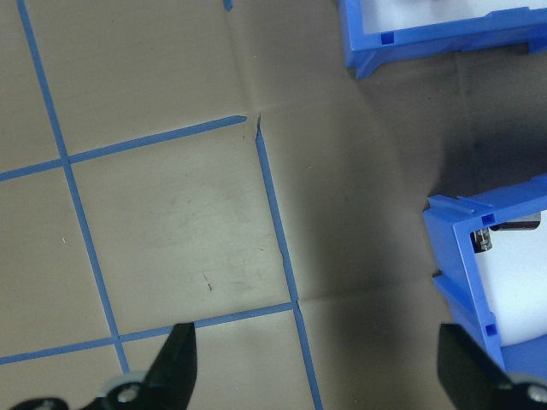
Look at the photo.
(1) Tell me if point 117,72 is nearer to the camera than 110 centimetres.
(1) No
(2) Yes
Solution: (2) Yes
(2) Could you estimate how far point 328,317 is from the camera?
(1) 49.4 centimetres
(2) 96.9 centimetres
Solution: (1) 49.4 centimetres
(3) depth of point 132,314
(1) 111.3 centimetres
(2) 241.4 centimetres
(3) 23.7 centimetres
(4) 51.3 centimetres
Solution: (4) 51.3 centimetres
